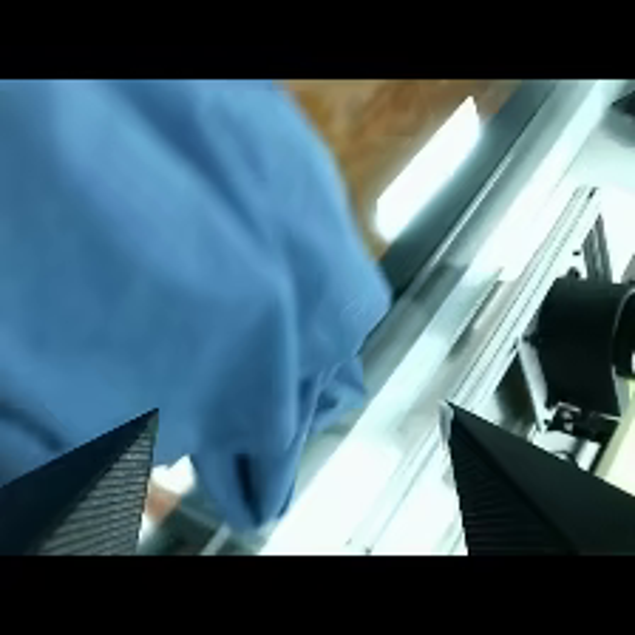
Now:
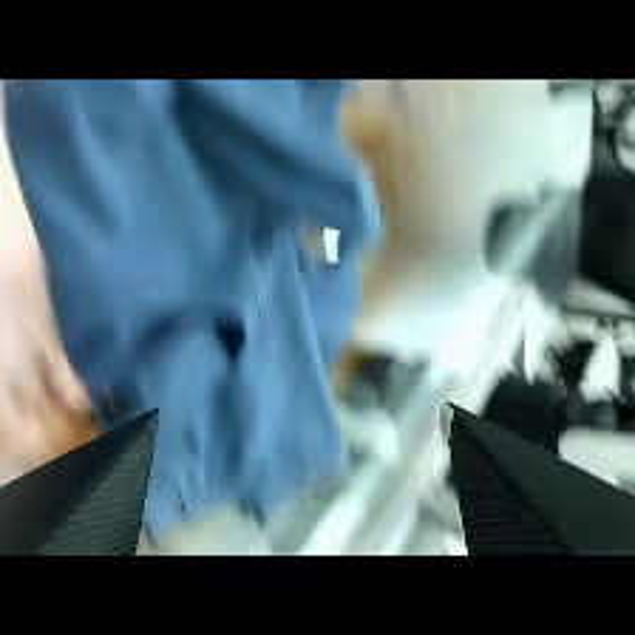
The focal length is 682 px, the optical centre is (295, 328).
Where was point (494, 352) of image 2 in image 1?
[554, 266]
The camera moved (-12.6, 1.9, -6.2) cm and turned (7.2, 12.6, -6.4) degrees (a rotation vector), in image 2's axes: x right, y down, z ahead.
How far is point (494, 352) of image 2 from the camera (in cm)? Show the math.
In image 1: (554, 266)
Lens distortion: small
With the camera's turn undone = (554, 266) rotated by (-7.2, -12.6, 6.4) degrees = (393, 373)
Parallax in x = 393 − 494 = -101 px
Pixels from centre = 393 − 295 = 98 px
Depth = (focal length × move right − pixels from centre × move ahead) ÷ parallax = (682 × (-12.6) − 98 × (-6.2)) ÷ (-101) = (-8593.2 − (-607.6)) ÷ (-101) = -7985.6 ÷ (-101) = 79.1 cm
